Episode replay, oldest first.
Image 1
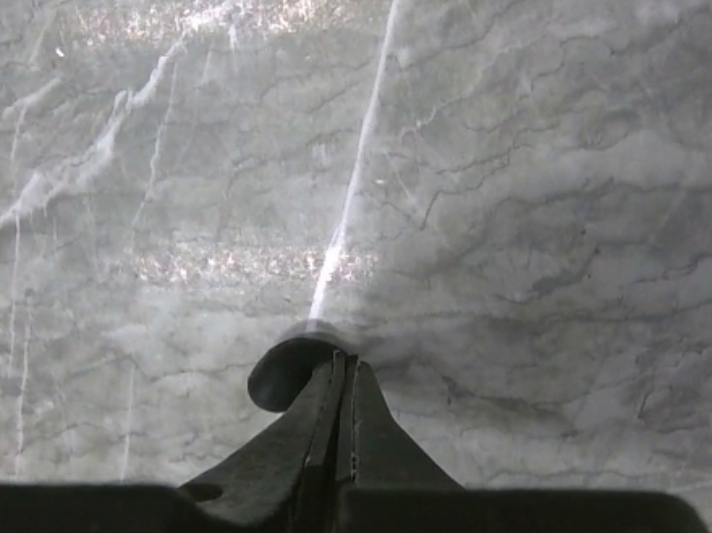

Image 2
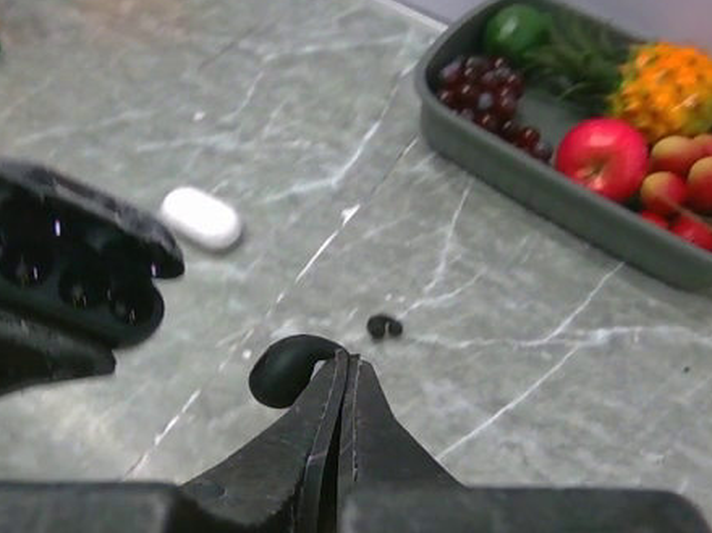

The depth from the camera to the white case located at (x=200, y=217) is 51 cm.
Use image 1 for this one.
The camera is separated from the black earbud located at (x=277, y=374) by 15 cm.
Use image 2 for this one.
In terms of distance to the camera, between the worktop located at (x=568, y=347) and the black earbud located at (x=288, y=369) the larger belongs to the worktop.
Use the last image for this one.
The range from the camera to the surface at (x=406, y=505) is 3 cm.
